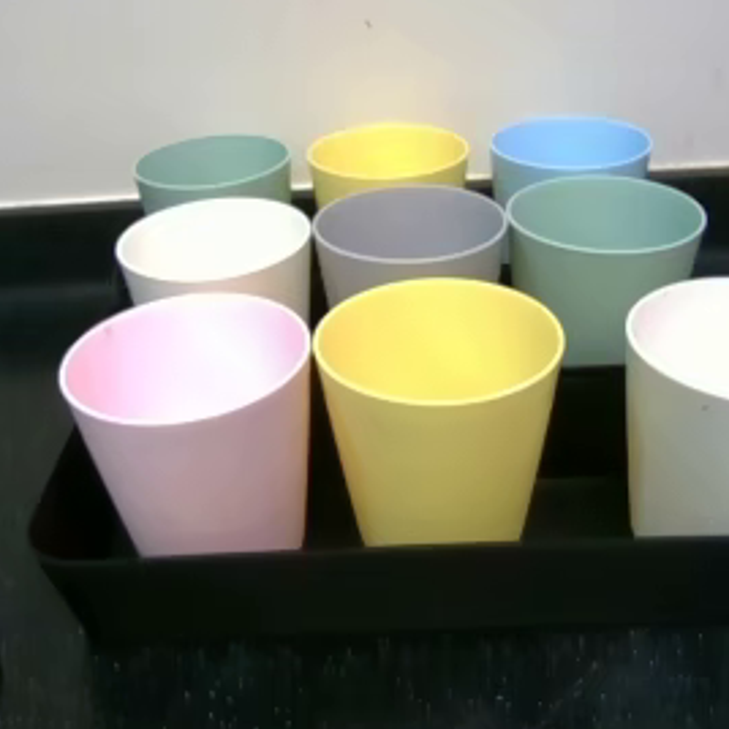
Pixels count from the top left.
Side to side, the width of the pink cup at (x=186, y=371) is about seventy millimetres.
Measured across, the yellow cup at (x=439, y=346) comes to sixty-six millimetres.
The yellow cup at (x=439, y=346) lies at roughly three hundred seventeen millimetres from the camera.
As the crow flies, the tray at (x=586, y=575) to the pink cup at (x=186, y=371) is one hundred fifty-two millimetres.
